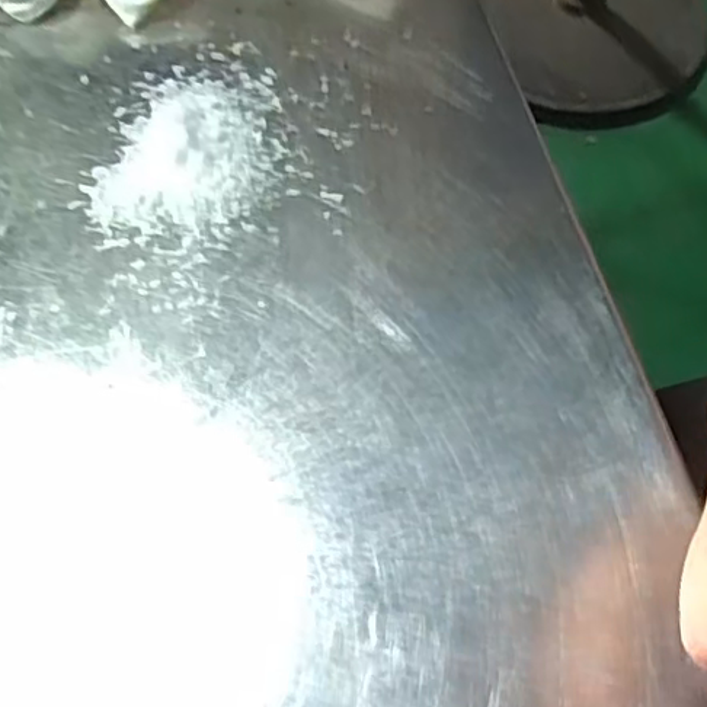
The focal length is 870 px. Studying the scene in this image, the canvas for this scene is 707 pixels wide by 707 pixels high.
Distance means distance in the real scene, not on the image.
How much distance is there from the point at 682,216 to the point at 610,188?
0.105 m

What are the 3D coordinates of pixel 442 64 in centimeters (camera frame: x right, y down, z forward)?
(3.3, -10.6, 32.2)

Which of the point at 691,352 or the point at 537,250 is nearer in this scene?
the point at 537,250

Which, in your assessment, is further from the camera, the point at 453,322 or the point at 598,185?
the point at 598,185

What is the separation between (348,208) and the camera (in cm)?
29.3

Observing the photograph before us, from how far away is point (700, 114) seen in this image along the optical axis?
1.180 metres

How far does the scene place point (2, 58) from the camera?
12.89 inches

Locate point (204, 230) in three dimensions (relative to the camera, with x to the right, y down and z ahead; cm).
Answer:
(-4.8, -4.0, 29.1)

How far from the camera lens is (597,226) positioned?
111.7 cm

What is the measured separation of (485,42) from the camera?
33.1cm

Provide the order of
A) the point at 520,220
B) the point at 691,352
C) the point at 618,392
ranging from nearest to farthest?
the point at 618,392
the point at 520,220
the point at 691,352

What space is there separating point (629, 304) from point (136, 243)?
3.051 feet

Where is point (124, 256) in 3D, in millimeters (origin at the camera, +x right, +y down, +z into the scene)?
(-72, -30, 287)

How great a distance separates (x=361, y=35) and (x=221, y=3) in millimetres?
54

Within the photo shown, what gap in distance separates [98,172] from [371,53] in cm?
10.6

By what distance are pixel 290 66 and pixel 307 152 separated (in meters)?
0.039

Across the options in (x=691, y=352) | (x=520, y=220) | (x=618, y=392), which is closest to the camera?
(x=618, y=392)

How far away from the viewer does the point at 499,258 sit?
0.927 ft

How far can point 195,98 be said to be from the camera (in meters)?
0.315

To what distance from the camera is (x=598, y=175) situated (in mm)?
1128

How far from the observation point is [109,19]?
340 millimetres

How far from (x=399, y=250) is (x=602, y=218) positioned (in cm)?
90.0

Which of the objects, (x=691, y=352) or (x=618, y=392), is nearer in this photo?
(x=618, y=392)
